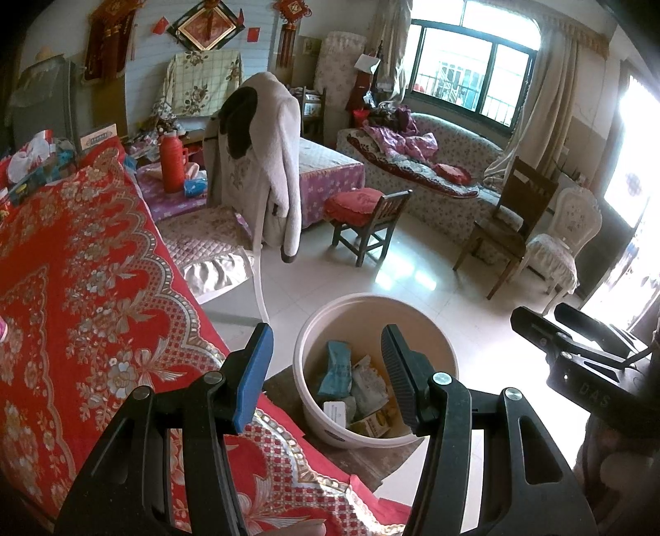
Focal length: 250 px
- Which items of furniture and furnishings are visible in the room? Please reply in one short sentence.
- The room contains several chairs, a sofa, tables covered with cloths, and curtains.
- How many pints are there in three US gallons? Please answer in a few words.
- Twenty-four US pints.
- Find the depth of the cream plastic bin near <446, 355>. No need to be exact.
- about 392 millimeters
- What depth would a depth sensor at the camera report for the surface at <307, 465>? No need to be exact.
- about 203 millimeters
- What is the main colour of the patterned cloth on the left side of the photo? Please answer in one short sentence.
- The patterned cloth is mainly red.
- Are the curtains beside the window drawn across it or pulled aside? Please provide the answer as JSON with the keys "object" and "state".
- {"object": "curtains", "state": "pulled aside"}
